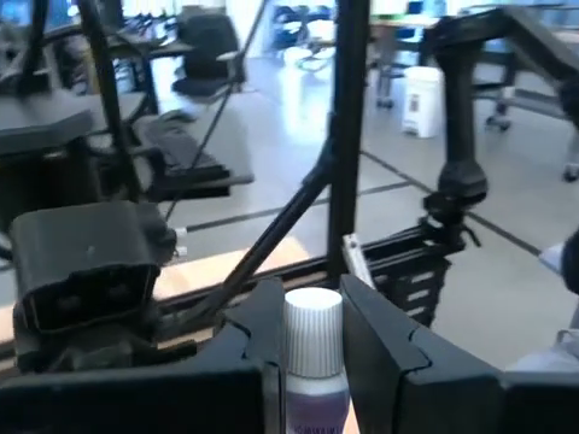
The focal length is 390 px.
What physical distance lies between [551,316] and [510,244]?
558 mm

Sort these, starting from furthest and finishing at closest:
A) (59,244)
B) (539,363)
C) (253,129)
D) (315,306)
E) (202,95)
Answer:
(253,129) > (202,95) > (539,363) > (59,244) > (315,306)

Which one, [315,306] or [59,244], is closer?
[315,306]

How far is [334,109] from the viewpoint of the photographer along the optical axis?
499 millimetres

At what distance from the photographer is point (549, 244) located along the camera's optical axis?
211.5 centimetres

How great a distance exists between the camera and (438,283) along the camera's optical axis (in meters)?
0.738

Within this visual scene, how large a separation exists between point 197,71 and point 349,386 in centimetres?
358.5

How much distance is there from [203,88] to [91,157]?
334.4 cm

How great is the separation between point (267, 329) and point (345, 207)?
50.9cm

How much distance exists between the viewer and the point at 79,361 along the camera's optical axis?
0.512 ft

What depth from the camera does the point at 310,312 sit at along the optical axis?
91 mm

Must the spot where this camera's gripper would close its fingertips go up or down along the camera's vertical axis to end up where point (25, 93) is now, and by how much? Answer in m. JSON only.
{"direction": "up", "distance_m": 0.083}

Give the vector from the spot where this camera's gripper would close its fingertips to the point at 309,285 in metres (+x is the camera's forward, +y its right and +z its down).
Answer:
(0.530, 0.026, 0.091)

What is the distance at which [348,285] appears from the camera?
0.328ft

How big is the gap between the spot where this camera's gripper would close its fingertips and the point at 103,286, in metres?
0.088

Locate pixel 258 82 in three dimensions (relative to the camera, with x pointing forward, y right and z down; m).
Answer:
(5.062, -0.401, -1.742)

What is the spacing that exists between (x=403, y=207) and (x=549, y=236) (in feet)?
2.606

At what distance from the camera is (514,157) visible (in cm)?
319.3

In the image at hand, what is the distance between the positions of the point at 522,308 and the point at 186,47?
2.924 metres

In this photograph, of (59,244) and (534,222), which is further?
(534,222)

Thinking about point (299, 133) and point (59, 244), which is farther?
point (299, 133)

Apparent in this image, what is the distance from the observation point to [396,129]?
12.595 feet

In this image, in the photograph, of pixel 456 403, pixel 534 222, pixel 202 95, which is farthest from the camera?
pixel 202 95

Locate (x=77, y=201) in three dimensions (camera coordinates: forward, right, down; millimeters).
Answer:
(194, -107, -8)

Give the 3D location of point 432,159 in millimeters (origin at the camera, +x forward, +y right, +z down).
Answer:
(3158, 1140, -458)

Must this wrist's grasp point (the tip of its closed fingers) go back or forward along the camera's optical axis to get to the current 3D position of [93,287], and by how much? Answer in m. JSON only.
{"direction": "forward", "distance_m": 0.036}

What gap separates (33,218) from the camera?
0.469ft
